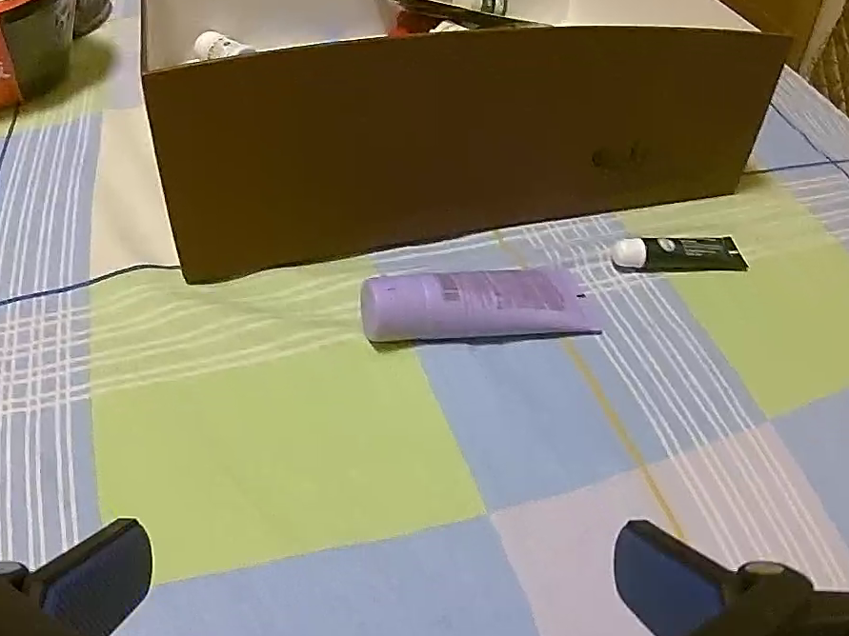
Operator: Looking at the picture, would you say the white cap at (629, 254) is left or right of the purple tube?
Robot: right
Operator: Is the purple tube under 60 mm wide? Return a boolean.
Robot: true
